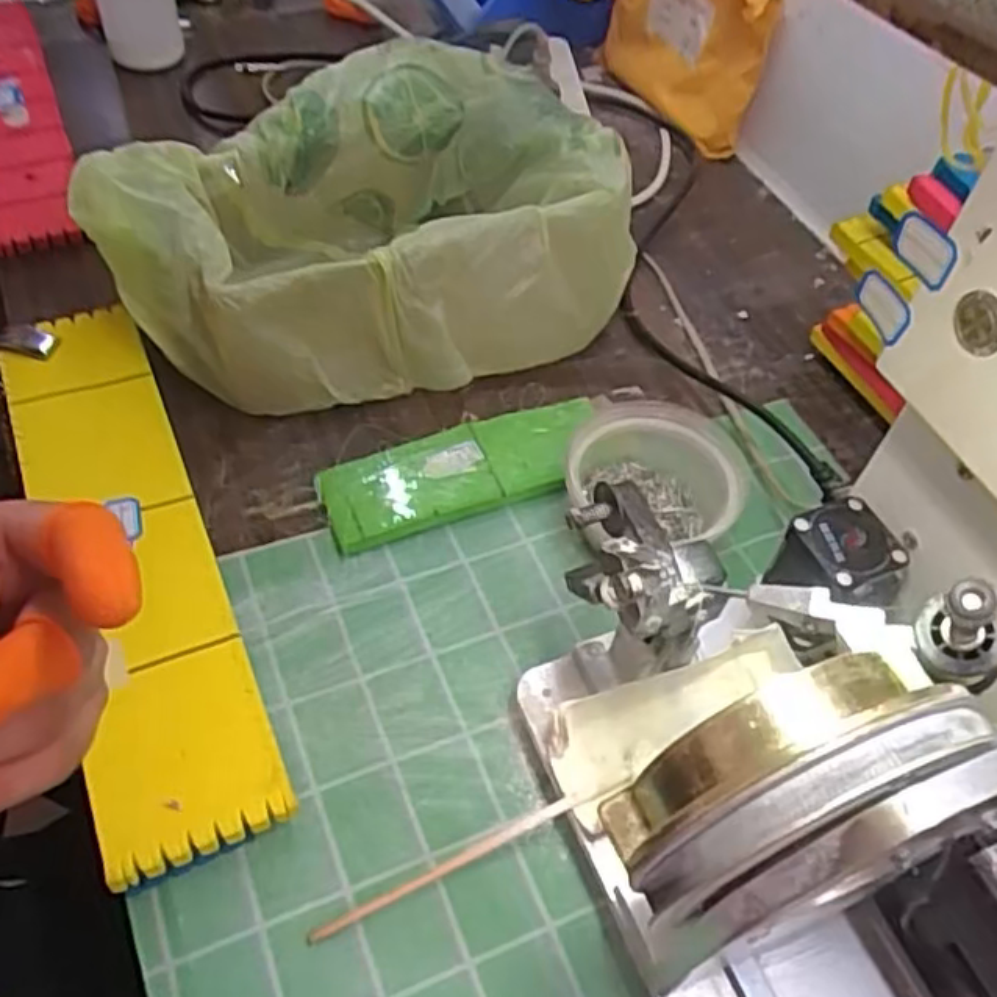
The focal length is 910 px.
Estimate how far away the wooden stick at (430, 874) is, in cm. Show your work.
Opposite edges: (309, 942), (573, 798)
Actual span ≈ 13.4 cm
Span in pixels = sqrt((573 - 309)^2 + (942 - 798)^2) = 301 px
Distance = focal length * actual span / span in pixels = 910 * 13.4 / 301 = 40.5 cm
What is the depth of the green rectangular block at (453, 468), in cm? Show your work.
Opposite edges: (317, 498), (593, 409)
Actual span ≈ 17.6 cm
Span in pixels = sqrt((593 - 317)^2 + (498 - 409)^2) = 290 px
Distance = focal length * actual span / span in pixels = 910 * 17.6 / 290 = 55.2 cm
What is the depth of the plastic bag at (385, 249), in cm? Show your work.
Opposite edges: (126, 309), (624, 142)
Actual span ≈ 35.0 cm
Span in pixels = sqrt((624 - 126)^2 + (309 - 142)^2) = 525 px
Distance = focal length * actual span / span in pixels = 910 * 35.0 / 525 = 60.7 cm
